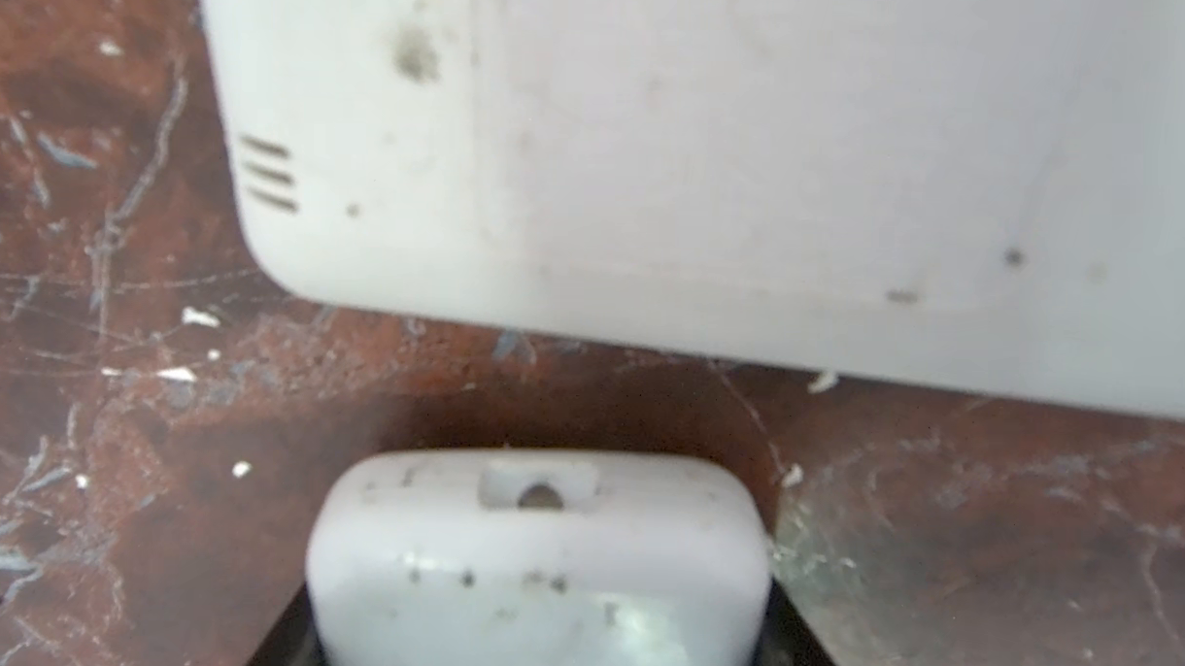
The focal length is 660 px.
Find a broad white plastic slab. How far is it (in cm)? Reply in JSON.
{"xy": [536, 642], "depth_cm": 7.4}
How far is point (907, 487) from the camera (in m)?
0.083
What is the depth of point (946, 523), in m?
0.085
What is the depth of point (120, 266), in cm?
8.7
